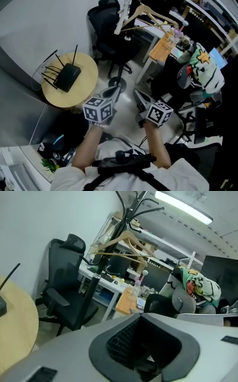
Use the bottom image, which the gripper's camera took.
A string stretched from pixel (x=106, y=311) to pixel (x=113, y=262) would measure seventy-nine centimetres.
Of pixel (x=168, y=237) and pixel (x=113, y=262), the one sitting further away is pixel (x=168, y=237).
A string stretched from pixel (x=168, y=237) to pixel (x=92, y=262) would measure two hundred forty-three centimetres.
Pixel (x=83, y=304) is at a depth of sixty-two centimetres.
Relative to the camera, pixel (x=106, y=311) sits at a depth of one hundred thirty-eight centimetres.
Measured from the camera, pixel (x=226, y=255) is one hundred fifty-nine centimetres away.
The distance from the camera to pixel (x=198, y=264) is one hundred fifty-five centimetres.
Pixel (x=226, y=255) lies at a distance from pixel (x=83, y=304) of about four hundred one centimetres.
